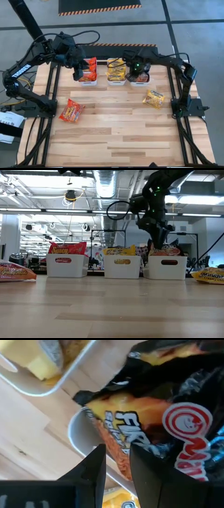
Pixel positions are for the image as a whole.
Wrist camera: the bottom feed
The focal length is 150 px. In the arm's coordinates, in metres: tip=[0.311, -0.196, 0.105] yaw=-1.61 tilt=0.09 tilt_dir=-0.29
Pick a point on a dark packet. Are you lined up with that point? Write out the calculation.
Dark packet: pixel (140, 440)
Where the gripper would land: (118, 449)
Gap right in the picture ≈ 0.013 m
Gap up in the picture ≈ 0.010 m
Picture right, in the arm's axes = (cos(yaw), sin(yaw)) = (cos(-1.61), sin(-1.61)) = (-0.039, -0.999)
Picture up, in the arm's axes = (-sin(yaw), cos(yaw)) = (0.999, -0.039)
Move = gap right × picture right + gap up × picture up = 0.013 × (-0.039, -0.999) + 0.010 × (0.999, -0.039) = (0.009, -0.013) m
Goal = tip + move = (0.311, -0.196) + (0.009, -0.013) = (0.320, -0.209) m
Distance to move = √(0.009² + (-0.013)²) = 0.016 m
Lined up (within 0.02 m)? 0.016 < 0.02, so yes
